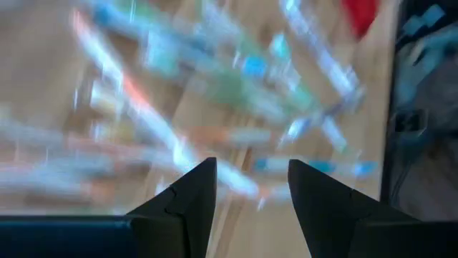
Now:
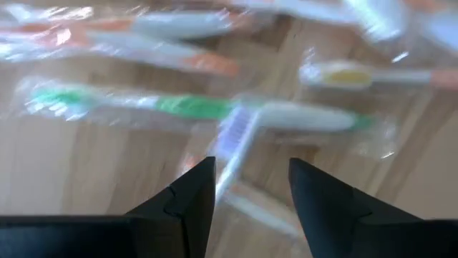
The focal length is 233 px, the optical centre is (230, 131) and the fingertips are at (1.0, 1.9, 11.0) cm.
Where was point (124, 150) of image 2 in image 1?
out of view
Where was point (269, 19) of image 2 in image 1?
[137, 168]
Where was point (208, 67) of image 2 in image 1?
[94, 194]
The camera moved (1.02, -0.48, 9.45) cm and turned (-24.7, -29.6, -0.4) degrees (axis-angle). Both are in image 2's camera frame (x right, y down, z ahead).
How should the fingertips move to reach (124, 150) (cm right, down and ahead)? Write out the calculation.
In image 1: out of view, so can't triangulate
Depth ≈ 14.1 cm
Right of the camera = (x − centre x) × depth / focal length = (124 − 230) × 14.1 / 233 = -6.4 cm
Down from the camera = (y − centre y) × depth / focal length = (150 − 131) × 14.1 / 233 = 1.1 cm
From the fingertips = (right, down, depth) − fingertips = (-6.4, 1.1, 14.1) − (1.0, 1.9, 11.0) = (-7.4, -0.8, 3.1) cm
Between the fingers? no
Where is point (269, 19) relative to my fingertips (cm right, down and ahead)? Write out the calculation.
In image 1: (137, 168)
Lens distortion: small
Without the rotation = (137, 168) rotated by (24.7, 29.6, 0.4) degrees = (263, 64)
Parallax in y = 64 − 19 = 45 px
Pixels from centre = 64 − 131 = -67 px
Depth = (focal length × move down − pixels from centre × move ahead) / parallax = (233 × (-0.48) − (-67) × 9.45) / 45 = (-111.84 − (-633.15)) / 45 = 521.31 / 45 = 11.6 cm
Right of the camera = (x − centre x) × depth / focal length = (269 − 230) × 11.6 / 233 = 1.9 cm
Down from the camera = (y − centre y) × depth / focal length = (19 − 131) × 11.6 / 233 = -5.6 cm
From the fingertips = (right, down, depth) − fingertips = (1.9, -5.6, 11.6) − (1.0, 1.9, 11.0) = (0.9, -7.5, 0.6) cm
Between the fingers? no
